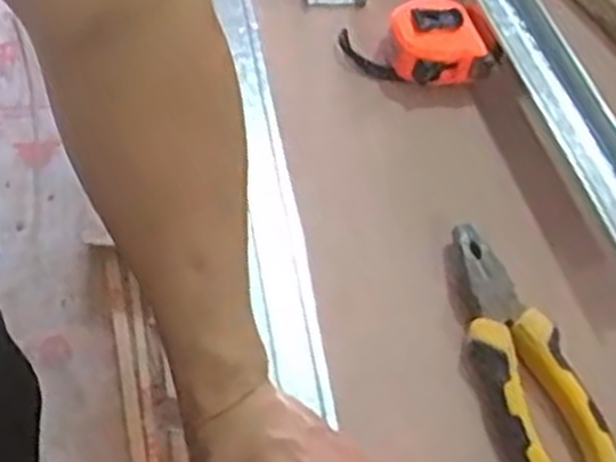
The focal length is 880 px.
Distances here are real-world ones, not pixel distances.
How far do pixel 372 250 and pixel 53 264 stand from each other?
0.83 m

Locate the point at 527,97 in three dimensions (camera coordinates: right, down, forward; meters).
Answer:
(0.149, -0.095, 0.657)

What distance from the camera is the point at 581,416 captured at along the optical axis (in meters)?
0.57

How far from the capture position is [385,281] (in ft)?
2.03

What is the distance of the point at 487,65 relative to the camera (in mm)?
679

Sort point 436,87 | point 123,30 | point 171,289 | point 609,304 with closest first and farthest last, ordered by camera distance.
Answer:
point 123,30, point 171,289, point 609,304, point 436,87

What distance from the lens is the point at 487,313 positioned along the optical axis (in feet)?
1.96

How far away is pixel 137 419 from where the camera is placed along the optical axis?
1276mm

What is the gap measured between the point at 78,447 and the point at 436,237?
31.38 inches

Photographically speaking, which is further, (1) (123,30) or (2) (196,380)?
(2) (196,380)

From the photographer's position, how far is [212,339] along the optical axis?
0.45 metres

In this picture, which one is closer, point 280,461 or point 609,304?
point 280,461

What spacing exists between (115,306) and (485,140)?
803 mm

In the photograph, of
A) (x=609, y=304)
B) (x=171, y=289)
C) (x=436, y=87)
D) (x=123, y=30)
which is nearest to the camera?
(x=123, y=30)

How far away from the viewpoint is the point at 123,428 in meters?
1.26

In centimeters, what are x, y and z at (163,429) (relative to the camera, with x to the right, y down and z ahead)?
(-20.7, 28.0, 126.5)

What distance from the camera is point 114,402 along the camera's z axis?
1.29 m

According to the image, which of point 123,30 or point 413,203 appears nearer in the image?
point 123,30

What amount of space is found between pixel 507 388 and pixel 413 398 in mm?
57

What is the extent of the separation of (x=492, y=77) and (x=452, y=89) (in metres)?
0.03

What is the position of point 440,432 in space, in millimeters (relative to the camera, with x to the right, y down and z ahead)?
(76, 121, 580)

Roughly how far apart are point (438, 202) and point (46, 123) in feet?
2.92

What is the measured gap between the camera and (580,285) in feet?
2.08
